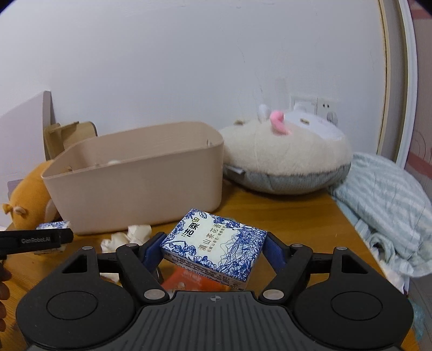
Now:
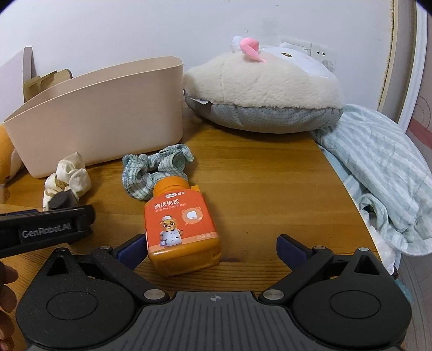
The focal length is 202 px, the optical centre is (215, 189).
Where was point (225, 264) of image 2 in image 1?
hidden
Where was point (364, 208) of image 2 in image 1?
[374, 246]
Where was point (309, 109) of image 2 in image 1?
[327, 173]
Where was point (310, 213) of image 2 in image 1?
hidden
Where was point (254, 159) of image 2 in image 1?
[285, 219]
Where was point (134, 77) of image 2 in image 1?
[187, 152]
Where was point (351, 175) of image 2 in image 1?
[360, 219]
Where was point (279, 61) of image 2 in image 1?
[302, 132]
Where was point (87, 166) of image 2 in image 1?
hidden
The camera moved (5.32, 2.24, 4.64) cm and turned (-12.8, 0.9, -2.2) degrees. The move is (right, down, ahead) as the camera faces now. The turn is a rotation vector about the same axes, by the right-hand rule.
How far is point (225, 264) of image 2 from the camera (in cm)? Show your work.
Same point in image 1: hidden, so can't triangulate
Estimated depth ~ 15.5 cm
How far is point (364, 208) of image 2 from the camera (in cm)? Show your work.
Same point in image 1: (374, 246)
Lens distortion: too large to triangulate
Estimated depth ~ 27.6 cm
